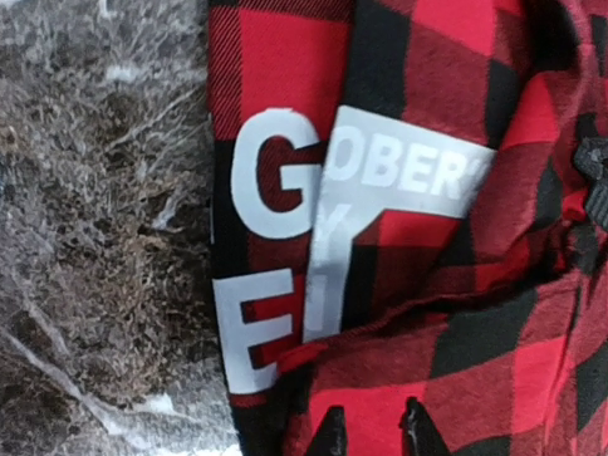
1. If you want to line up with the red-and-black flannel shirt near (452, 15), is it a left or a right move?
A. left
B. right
B. right
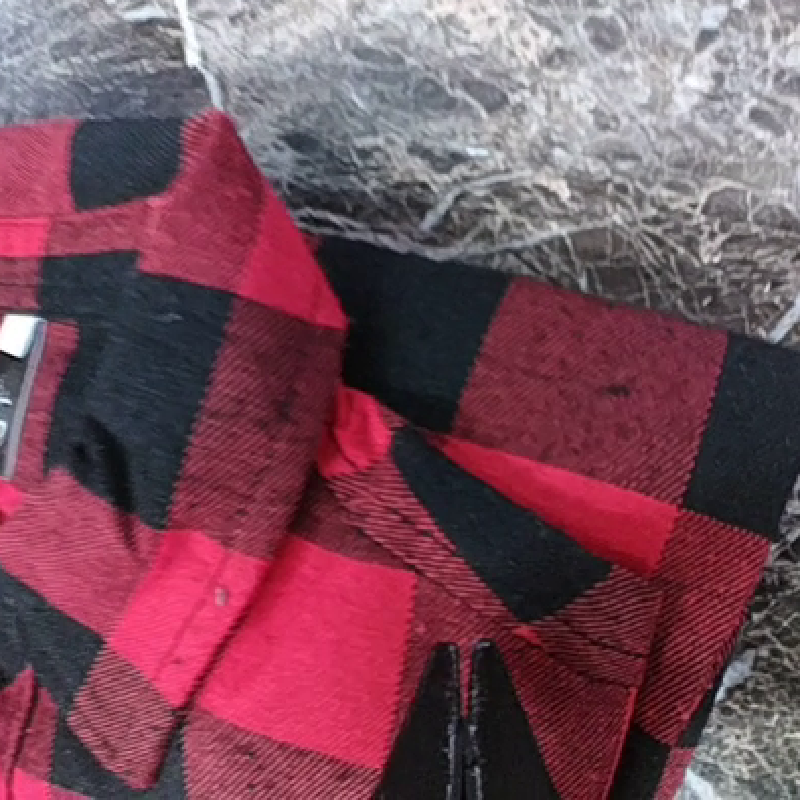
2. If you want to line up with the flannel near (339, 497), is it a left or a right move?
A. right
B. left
B. left
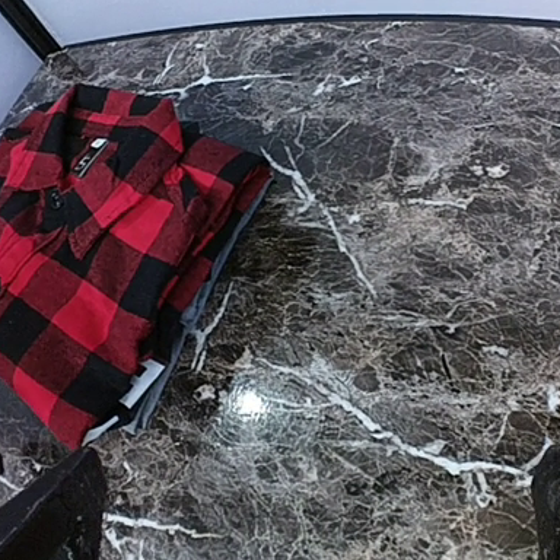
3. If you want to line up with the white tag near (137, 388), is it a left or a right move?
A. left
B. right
A. left
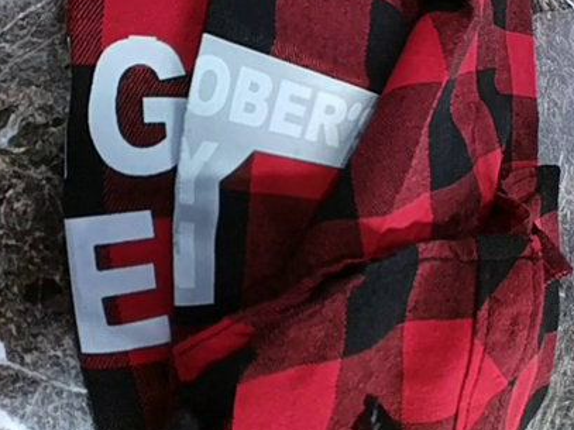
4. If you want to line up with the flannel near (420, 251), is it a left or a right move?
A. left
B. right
B. right
